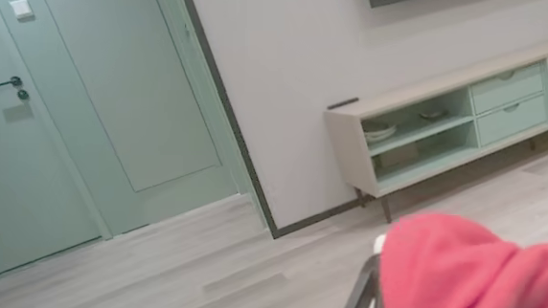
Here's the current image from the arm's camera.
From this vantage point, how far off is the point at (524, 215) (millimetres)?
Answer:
approx. 1654 millimetres
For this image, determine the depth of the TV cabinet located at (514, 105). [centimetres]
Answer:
approx. 204.8 centimetres
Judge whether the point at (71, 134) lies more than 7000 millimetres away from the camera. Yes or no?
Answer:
no
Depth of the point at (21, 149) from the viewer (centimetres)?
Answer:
approx. 288.4 centimetres
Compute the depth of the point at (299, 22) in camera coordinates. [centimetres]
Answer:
approx. 215.7 centimetres
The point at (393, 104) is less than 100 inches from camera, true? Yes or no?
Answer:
yes
